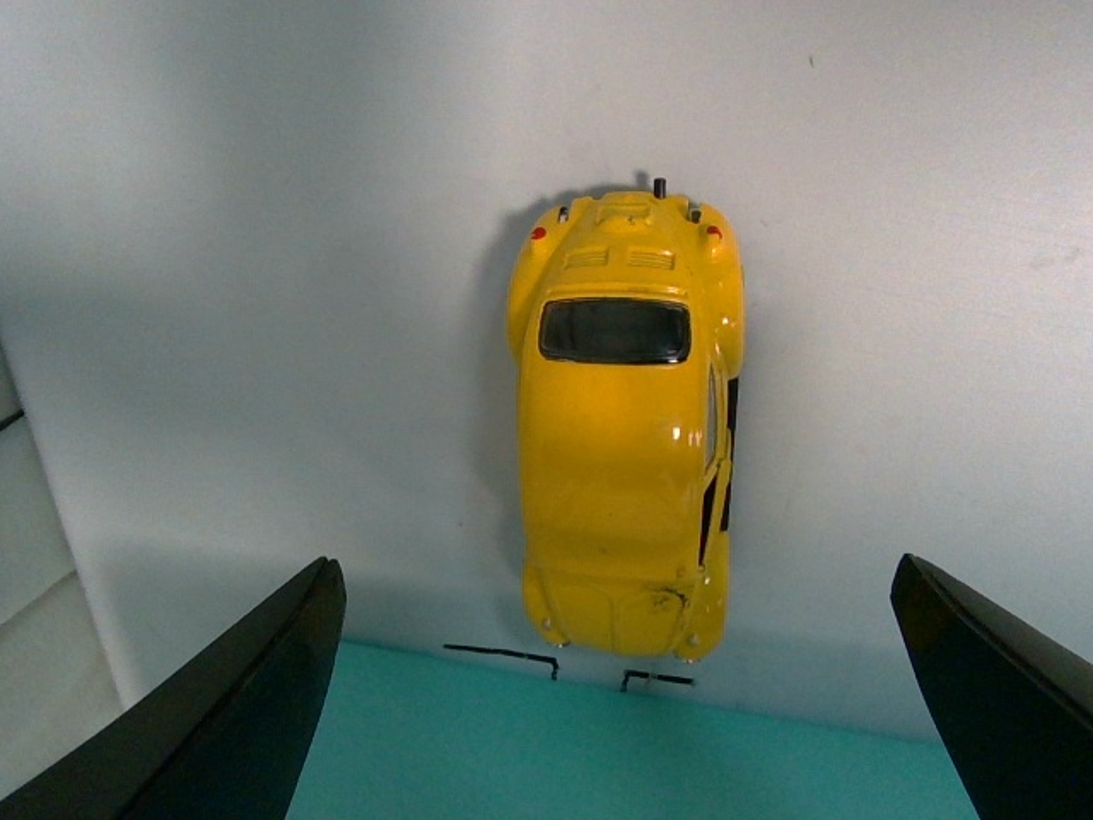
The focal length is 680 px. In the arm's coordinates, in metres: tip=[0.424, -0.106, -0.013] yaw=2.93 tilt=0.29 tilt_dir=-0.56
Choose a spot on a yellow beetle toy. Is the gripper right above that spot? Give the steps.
Yellow beetle toy: at (631, 429)
Going straight down, the gripper lands at: (623, 508)
Gap right in the image ≈ 0.000 m
Gap up in the image ≈ 0.014 m
Image right, in the arm's axes = (cos(yaw), sin(yaw)) = (cos(2.93), sin(2.93)) = (-0.978, 0.210)
Image up, in the arm's axes = (-sin(yaw), cos(yaw)) = (-0.210, -0.978)
Move = gap right · image right + gap up · image up = 0.000 · (-0.978, 0.210) + 0.014 · (-0.210, -0.978) = (-0.003, -0.014) m
New position = tip + move = (0.424, -0.106) + (-0.003, -0.014) = (0.421, -0.120) m
Length of the move = √((-0.003)² + (-0.014)²) = 0.014 m
Lined up (within 0.02 m)? 0.014 < 0.02, so yes
